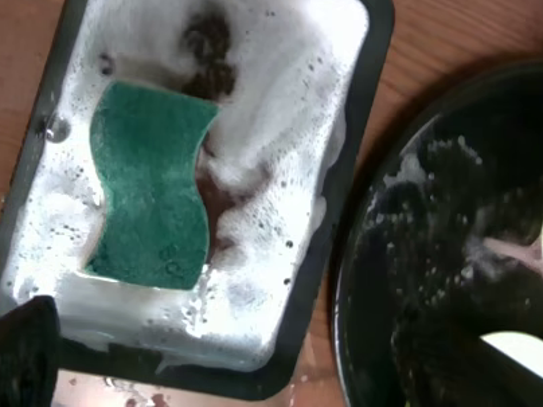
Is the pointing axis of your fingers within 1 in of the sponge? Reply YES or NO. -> NO
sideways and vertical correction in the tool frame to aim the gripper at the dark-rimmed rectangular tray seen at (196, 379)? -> 0.7 in to the left, 6.3 in down
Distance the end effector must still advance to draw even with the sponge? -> ~5.9 in
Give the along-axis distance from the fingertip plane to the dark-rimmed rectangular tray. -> ~4.3 in
